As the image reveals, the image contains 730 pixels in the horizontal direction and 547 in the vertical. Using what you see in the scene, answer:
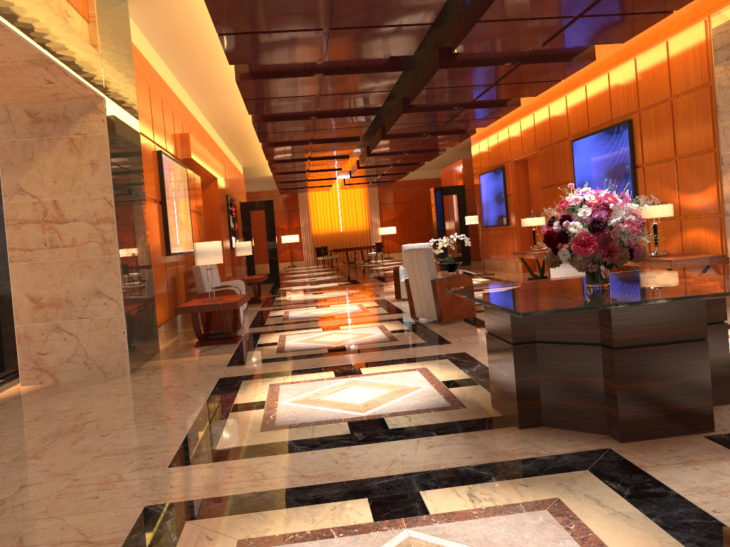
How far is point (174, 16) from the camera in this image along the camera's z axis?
8.07 metres

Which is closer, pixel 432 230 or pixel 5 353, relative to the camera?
pixel 5 353

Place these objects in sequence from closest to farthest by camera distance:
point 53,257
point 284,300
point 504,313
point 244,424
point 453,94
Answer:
point 504,313, point 244,424, point 53,257, point 453,94, point 284,300

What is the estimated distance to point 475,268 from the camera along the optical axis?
58.9ft

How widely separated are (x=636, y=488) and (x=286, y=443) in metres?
1.92

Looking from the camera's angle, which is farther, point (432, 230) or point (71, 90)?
point (432, 230)

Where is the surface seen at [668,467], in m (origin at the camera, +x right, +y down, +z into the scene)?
(1.39, 1.01, 2.90)

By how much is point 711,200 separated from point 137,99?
23.6ft

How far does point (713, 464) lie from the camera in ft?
9.50

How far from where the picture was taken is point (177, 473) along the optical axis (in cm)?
336

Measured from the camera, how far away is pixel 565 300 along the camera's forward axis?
3344 millimetres

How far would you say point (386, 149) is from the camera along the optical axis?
15667 mm

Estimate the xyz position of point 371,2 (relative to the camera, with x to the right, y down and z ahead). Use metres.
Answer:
(0.06, -2.23, 5.72)

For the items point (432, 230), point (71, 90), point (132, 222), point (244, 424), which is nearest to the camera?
point (244, 424)

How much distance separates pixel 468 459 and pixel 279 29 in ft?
15.2

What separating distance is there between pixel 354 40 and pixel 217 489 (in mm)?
5058

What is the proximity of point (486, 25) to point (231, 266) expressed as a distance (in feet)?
33.2

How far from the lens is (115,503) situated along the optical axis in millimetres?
3031

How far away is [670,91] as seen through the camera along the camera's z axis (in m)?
8.46

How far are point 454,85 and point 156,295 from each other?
5.14 meters

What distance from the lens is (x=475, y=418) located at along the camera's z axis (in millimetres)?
3890

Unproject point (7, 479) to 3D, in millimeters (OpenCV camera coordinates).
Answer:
(-1978, 1282, 3495)

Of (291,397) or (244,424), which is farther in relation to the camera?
(291,397)
